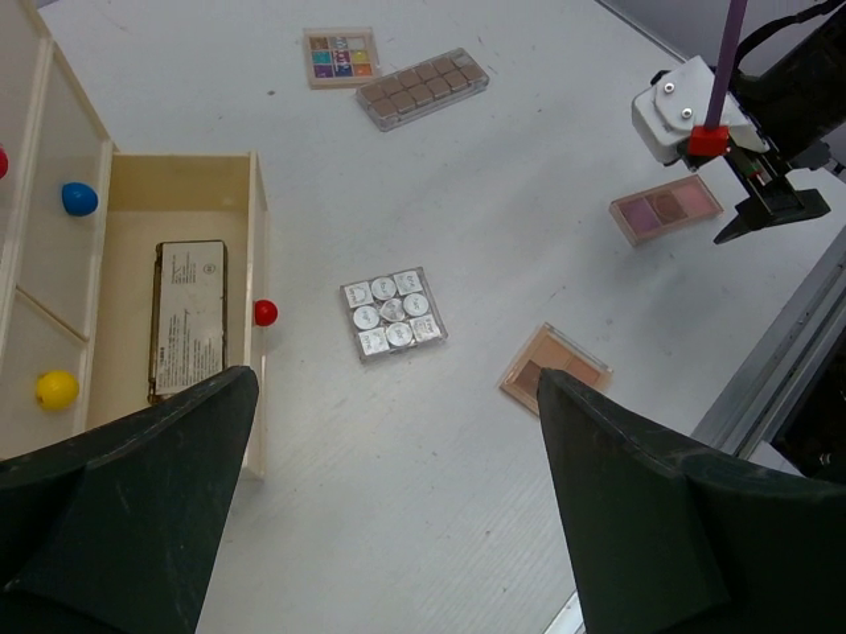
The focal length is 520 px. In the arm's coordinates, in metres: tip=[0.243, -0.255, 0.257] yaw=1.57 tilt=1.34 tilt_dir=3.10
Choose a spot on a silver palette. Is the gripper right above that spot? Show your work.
Silver palette: at (390, 313)
Where the gripper would land: (357, 493)
Error right in the picture ≈ 0.018 m
Error up in the picture ≈ 0.134 m
Picture right, in the arm's axes = (cos(yaw), sin(yaw)) = (cos(1.57), sin(1.57)) = (0.001, 1.000)
Picture up, in the arm's axes = (-sin(yaw), cos(yaw)) = (-1.000, 0.001)
Move = error right × picture right + error up × picture up = 0.018 × (0.001, 1.000) + 0.134 × (-1.000, 0.001) = (-0.134, 0.018) m
Goal = tip + move = (0.243, -0.255) + (-0.134, 0.018) = (0.109, -0.237) m
Distance to move = √((-0.134)² + 0.018²) = 0.135 m
Lined up (within 0.02 m)? 0.135 ≥ 0.02, so no
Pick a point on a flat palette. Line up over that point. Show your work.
Flat palette: at (188, 317)
Where the gripper would land: (357, 493)
Error right in the picture ≈ -0.133 m
Error up in the picture ≈ 0.121 m
Picture right, in the arm's axes = (cos(yaw), sin(yaw)) = (cos(1.57), sin(1.57)) = (0.001, 1.000)
Picture up, in the arm's axes = (-sin(yaw), cos(yaw)) = (-1.000, 0.001)
Move = error right × picture right + error up × picture up = -0.133 × (0.001, 1.000) + 0.121 × (-1.000, 0.001) = (-0.121, -0.133) m
Goal = tip + move = (0.243, -0.255) + (-0.121, -0.133) = (0.122, -0.388) m
Distance to move = √((-0.121)² + (-0.133)²) = 0.180 m
Lined up before the move (within 0.02 m)? 0.180 ≥ 0.02, so no
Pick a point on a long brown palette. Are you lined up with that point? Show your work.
Long brown palette: at (423, 87)
Where the gripper would land: (357, 493)
Error right in the picture ≈ 0.044 m
Error up in the picture ≈ 0.377 m
Picture right, in the arm's axes = (cos(yaw), sin(yaw)) = (cos(1.57), sin(1.57)) = (0.001, 1.000)
Picture up, in the arm's axes = (-sin(yaw), cos(yaw)) = (-1.000, 0.001)
Move = error right × picture right + error up × picture up = 0.044 × (0.001, 1.000) + 0.377 × (-1.000, 0.001) = (-0.377, 0.044) m
Goal = tip + move = (0.243, -0.255) + (-0.377, 0.044) = (-0.134, -0.211) m
Distance to move = √((-0.377)² + 0.044²) = 0.380 m
Lined up (within 0.02 m)? 0.380 ≥ 0.02, so no
